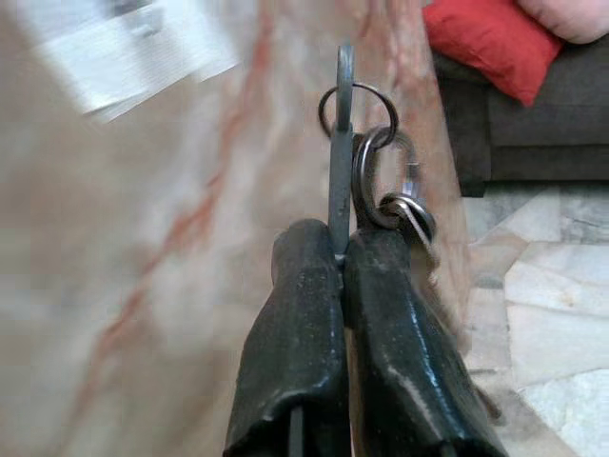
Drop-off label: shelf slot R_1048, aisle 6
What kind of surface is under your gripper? It's a glossy, marble-patterned surface in beige with reddish-brown veins.
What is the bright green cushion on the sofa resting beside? There's no bright green cushion in view; the bright one on the sofa is red, and it's beside a pink one.
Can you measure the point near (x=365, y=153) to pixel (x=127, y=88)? 12.2 cm
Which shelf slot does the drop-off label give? R_1048
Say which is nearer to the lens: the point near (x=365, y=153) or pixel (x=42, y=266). the point near (x=365, y=153)
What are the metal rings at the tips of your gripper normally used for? Holding keys together
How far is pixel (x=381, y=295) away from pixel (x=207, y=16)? 19.6 cm
